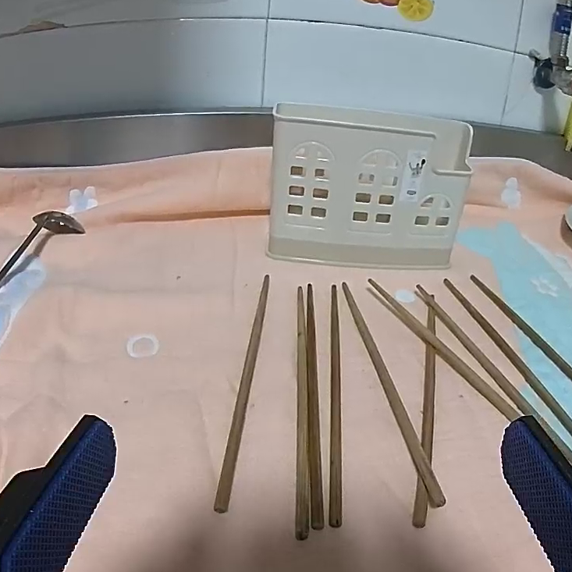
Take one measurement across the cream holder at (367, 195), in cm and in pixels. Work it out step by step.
Actual size ≈ 18.7 cm
Opposite edges: (270, 180), (465, 195)
Size in pixels = sqrt((465 - 270)^2 + (195 - 180)^2) = 196 px
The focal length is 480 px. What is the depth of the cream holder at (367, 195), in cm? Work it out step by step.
Depth = focal length * actual size / size in pixels = 480 * 18.7 / 196 = 45.8 cm
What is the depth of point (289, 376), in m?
0.338
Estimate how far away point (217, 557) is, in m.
0.217
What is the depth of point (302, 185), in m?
0.434
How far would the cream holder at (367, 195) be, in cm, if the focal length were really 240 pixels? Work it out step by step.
Depth = focal length * actual size / size in pixels = 240 * 18.7 / 196 = 22.9 cm
